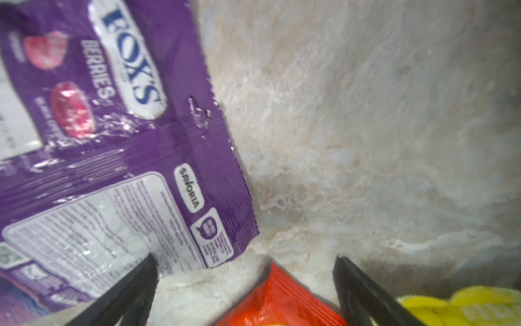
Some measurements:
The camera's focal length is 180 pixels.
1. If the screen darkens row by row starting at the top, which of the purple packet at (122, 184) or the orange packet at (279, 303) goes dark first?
the purple packet
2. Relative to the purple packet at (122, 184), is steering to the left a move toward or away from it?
toward
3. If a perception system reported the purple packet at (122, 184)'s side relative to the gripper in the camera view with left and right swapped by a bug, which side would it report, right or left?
right
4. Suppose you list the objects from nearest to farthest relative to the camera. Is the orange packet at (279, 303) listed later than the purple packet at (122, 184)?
yes
